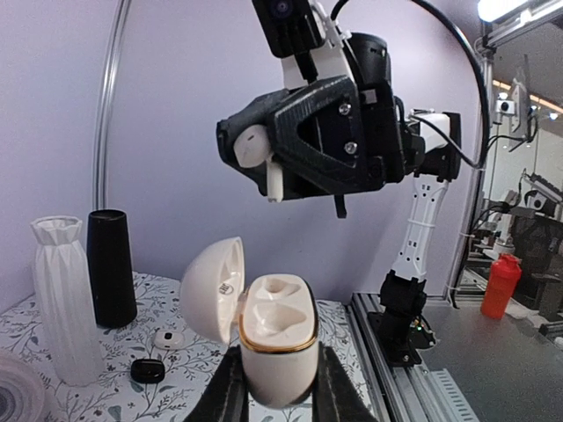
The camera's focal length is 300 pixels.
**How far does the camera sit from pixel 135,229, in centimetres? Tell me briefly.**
From the lens, pixel 135,229 is about 77.9 cm away.

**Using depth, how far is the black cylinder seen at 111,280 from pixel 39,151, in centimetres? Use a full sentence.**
The Euclidean distance from the black cylinder seen at 111,280 to pixel 39,151 measures 33.9 cm.

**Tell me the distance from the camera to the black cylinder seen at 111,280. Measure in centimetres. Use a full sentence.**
Relative to the camera, the black cylinder seen at 111,280 sits at a depth of 46.8 cm.

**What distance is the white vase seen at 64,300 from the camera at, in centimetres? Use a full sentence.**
The white vase seen at 64,300 lies at roughly 29.5 cm from the camera.

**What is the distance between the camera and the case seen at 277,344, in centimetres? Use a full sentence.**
In camera coordinates, the case seen at 277,344 has a depth of 6.9 cm.

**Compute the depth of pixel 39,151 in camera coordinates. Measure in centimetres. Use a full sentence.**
The estimated depth of pixel 39,151 from the camera is 50.4 cm.

